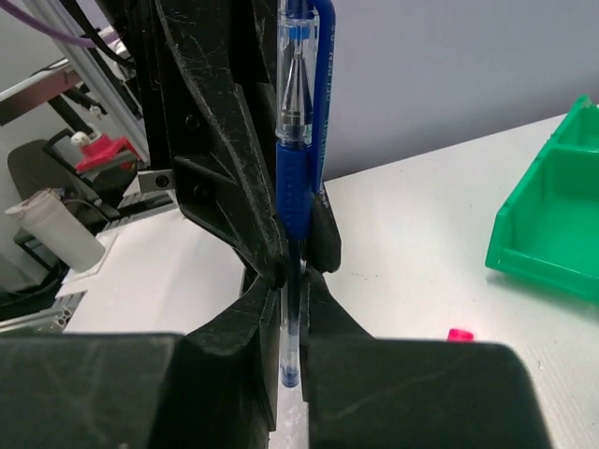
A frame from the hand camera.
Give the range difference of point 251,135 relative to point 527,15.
-46 cm
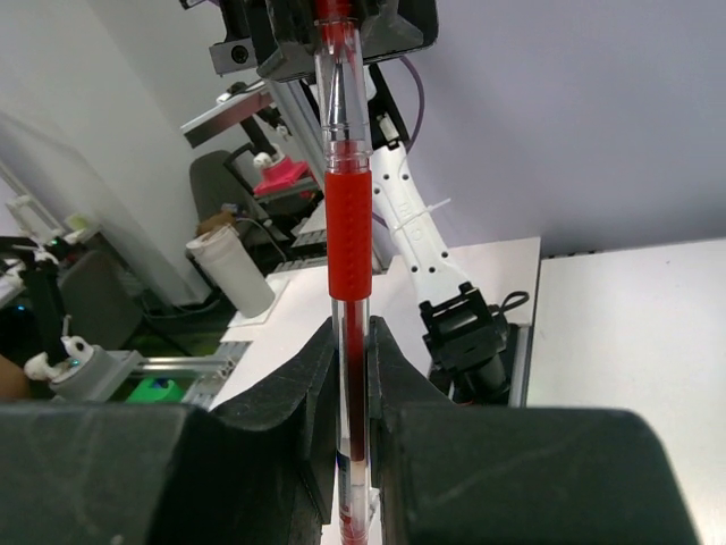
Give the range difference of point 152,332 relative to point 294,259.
167 cm
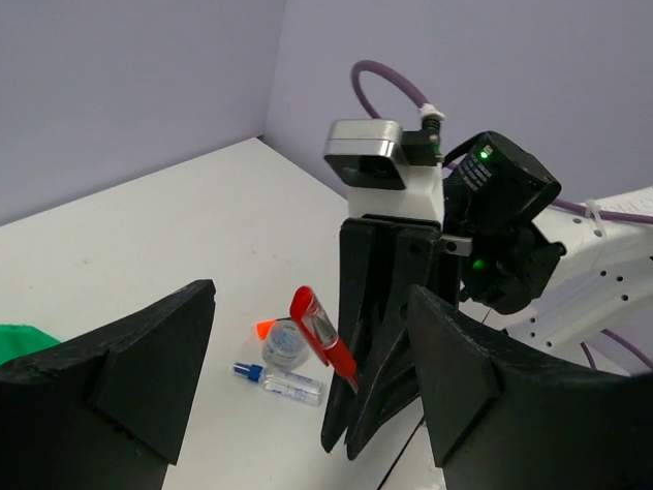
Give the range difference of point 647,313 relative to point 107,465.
63 cm
